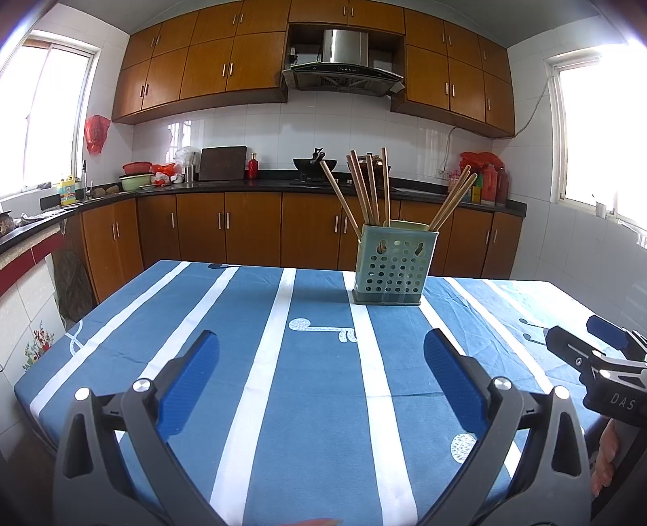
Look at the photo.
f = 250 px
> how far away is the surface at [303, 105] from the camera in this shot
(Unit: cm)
173.7 centimetres
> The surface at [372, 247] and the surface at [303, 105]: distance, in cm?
187.0 centimetres
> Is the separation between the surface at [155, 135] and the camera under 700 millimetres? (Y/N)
N
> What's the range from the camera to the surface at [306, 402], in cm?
22.3 centimetres
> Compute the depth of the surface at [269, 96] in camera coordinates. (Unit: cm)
155.7 centimetres
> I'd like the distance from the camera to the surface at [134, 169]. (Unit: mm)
1554 millimetres
